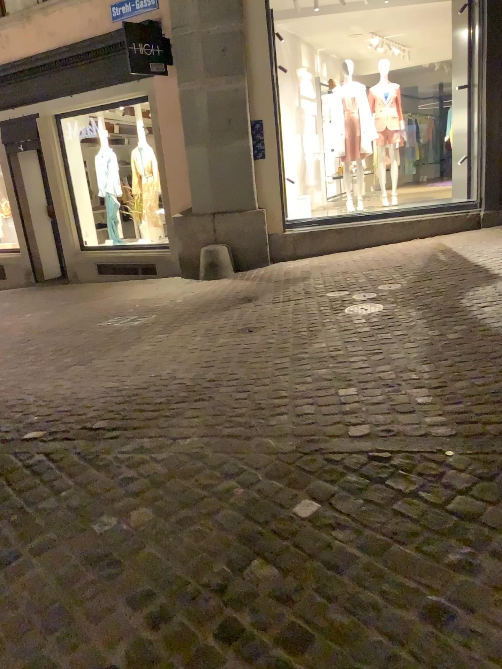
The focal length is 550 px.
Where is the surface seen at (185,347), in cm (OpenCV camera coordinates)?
(-47, 15, 402)

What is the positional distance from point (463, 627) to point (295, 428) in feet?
3.85

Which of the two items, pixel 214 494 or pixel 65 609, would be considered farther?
pixel 214 494

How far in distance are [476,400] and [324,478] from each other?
2.82 ft

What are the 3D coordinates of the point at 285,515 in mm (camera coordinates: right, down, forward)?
(121, 645, 1901)

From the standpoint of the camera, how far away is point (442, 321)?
12.0 ft

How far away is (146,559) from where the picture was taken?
1802mm

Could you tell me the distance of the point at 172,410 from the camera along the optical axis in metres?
2.88

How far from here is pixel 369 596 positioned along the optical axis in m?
1.52

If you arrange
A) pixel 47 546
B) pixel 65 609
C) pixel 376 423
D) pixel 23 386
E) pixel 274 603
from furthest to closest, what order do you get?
pixel 23 386, pixel 376 423, pixel 47 546, pixel 65 609, pixel 274 603

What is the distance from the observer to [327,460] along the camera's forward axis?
2.18 m

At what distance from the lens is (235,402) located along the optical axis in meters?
2.85

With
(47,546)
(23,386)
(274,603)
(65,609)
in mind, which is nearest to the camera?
(274,603)

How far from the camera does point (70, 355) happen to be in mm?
4242

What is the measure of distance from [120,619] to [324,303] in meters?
3.42

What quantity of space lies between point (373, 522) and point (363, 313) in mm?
2534

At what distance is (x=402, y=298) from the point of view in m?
4.47

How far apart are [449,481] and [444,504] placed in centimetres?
13

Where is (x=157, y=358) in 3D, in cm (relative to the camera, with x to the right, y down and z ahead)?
(-65, 22, 387)

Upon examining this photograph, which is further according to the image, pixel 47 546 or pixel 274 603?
pixel 47 546

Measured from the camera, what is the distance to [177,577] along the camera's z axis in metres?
1.70

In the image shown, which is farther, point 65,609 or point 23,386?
point 23,386

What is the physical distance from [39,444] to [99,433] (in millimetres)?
295
